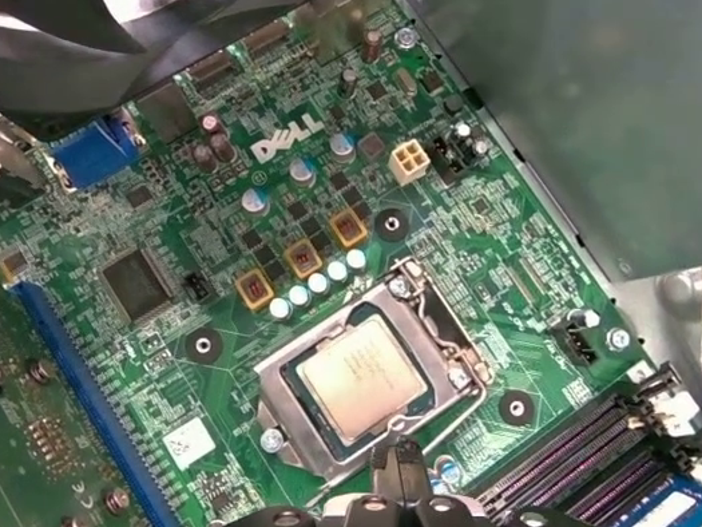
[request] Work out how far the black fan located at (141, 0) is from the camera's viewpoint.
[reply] 136 millimeters
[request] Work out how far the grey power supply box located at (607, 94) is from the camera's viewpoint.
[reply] 143 millimeters
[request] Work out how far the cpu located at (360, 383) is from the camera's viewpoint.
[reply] 172 millimeters
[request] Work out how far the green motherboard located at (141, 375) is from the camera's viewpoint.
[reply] 175 millimeters
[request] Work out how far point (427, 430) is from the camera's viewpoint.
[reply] 176 millimeters
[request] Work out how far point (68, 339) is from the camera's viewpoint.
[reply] 174 millimeters
